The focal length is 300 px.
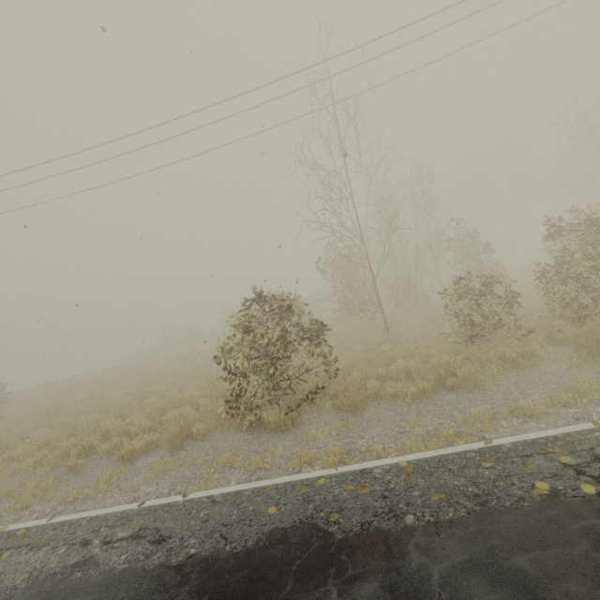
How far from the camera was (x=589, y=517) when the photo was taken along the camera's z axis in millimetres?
2822

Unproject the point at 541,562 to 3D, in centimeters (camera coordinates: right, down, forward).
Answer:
(204, 222, 254)

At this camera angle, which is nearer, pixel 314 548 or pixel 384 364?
pixel 314 548

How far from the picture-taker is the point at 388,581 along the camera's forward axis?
269 centimetres

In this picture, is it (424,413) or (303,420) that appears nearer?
(424,413)

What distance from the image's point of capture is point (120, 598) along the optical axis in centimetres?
320

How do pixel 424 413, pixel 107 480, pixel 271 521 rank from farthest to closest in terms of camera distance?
pixel 107 480
pixel 424 413
pixel 271 521

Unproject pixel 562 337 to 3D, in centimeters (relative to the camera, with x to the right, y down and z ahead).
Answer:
(700, 99, 802)

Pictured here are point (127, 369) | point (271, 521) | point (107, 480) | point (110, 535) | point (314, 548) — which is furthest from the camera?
point (127, 369)

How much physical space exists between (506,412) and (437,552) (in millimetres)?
3231

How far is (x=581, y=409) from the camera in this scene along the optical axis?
4820 mm

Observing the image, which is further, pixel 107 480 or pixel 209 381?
pixel 209 381

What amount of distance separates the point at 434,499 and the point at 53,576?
15.8ft

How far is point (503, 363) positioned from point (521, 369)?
0.72m

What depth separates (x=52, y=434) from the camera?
986 centimetres

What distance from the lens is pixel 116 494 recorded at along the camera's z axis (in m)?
5.75

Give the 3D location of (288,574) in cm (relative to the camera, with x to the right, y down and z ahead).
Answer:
(-12, 275, 300)

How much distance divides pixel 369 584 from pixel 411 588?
36 cm

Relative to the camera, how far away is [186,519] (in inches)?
168

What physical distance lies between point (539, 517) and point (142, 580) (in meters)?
4.27

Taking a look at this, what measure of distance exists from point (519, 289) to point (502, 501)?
1460 centimetres

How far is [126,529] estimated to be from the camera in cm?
439
